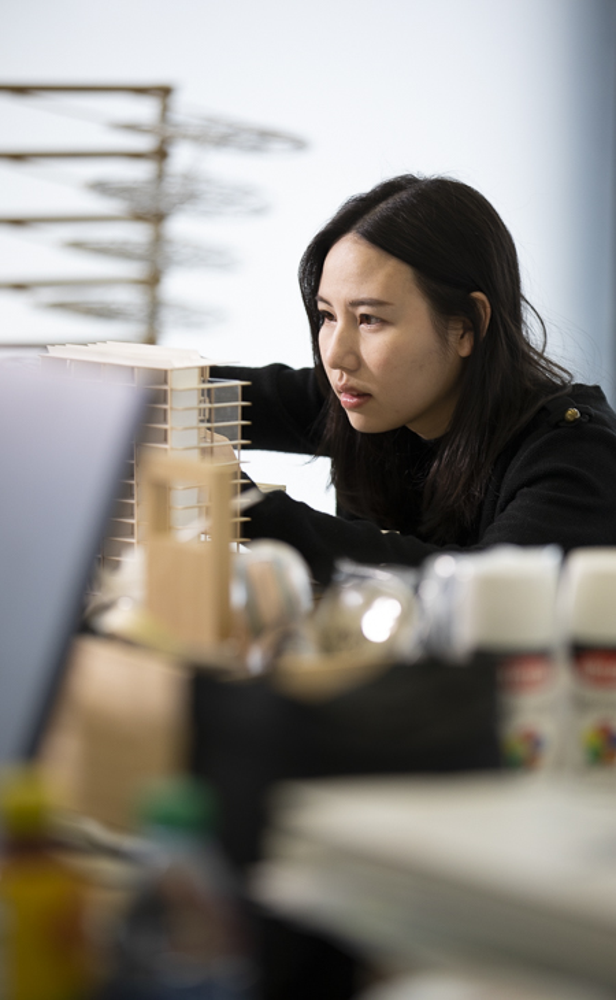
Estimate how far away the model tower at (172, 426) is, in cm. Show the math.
Endpoints: (113, 340), (113, 565)
Actual size ≈ 17.7 cm
Apparent size = 565 - 340 = 225 px
Focal length ≈ 3300 px
Distance = focal length · actual size / apparent size = 3300 · 17.7 / 225 = 259.6 cm
